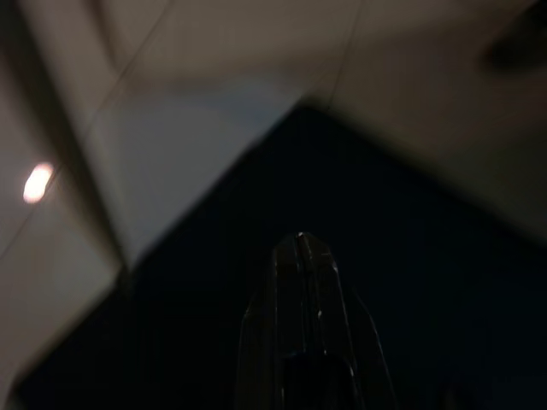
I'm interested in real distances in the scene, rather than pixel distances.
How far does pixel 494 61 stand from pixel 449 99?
163 millimetres

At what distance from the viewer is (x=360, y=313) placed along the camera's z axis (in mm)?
77

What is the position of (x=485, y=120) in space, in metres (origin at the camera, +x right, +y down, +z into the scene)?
(0.593, -0.245, 0.963)

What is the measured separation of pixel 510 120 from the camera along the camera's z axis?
3.149 ft

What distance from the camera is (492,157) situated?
0.927m

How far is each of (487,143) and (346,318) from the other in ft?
3.456

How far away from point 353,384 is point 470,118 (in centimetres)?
108.3

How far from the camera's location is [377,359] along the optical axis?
0.070 meters

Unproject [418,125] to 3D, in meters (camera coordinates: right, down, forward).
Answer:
(0.395, -0.224, 0.949)

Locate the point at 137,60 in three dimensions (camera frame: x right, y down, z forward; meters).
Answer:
(-0.393, -0.412, 0.954)

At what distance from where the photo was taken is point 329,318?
7.3 centimetres

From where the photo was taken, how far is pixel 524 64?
38.78 inches

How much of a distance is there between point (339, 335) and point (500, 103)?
3.790ft

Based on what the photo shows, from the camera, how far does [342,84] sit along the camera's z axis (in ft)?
3.266

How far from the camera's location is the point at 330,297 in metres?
0.078

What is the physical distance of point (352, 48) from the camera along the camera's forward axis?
1053 millimetres

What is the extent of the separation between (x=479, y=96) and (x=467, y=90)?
36 mm
